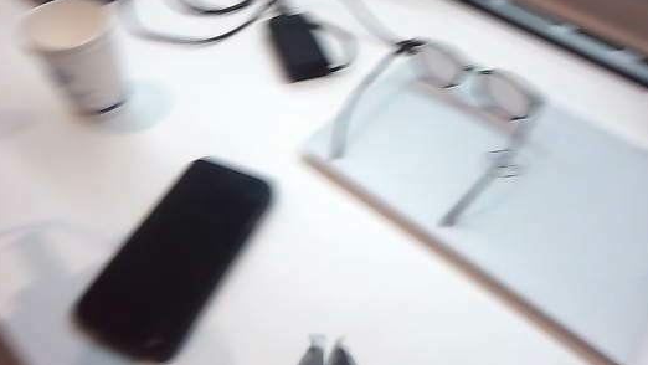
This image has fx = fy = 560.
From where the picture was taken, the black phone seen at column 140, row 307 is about 0.391 m away.
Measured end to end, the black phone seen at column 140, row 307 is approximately 0.160 m.
